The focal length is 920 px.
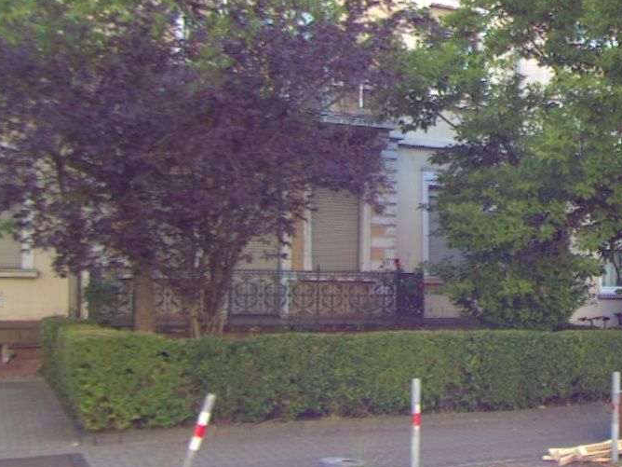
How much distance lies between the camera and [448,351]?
11644mm

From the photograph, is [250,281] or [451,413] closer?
[451,413]

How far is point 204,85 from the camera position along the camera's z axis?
1105cm

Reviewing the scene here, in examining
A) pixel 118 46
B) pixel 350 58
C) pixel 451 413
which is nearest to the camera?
pixel 350 58

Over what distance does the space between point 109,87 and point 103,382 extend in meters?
3.04

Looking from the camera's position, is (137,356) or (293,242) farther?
(293,242)

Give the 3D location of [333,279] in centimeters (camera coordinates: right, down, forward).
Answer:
(44, 80, 1682)

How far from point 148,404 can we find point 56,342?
1.47 m

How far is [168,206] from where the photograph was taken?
1052 centimetres

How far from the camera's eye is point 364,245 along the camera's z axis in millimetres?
18223

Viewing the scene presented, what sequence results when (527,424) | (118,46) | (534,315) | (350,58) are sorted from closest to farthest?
(350,58) → (118,46) → (527,424) → (534,315)

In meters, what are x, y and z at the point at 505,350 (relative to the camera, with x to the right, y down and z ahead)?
(2.56, 1.49, 11.87)

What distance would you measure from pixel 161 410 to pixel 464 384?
3813 millimetres

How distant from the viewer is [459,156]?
15727 millimetres

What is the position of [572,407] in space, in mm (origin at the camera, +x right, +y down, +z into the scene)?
(3625, 2338, 12324)

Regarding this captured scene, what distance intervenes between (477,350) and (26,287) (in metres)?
9.08

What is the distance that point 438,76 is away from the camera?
45.9 feet

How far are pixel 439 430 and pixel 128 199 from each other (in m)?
4.25

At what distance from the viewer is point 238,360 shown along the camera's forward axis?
35.5 ft

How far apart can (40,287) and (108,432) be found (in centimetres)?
771

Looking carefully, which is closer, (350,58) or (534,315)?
(350,58)

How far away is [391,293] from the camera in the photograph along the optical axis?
1713 centimetres

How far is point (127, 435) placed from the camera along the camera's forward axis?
34.3ft
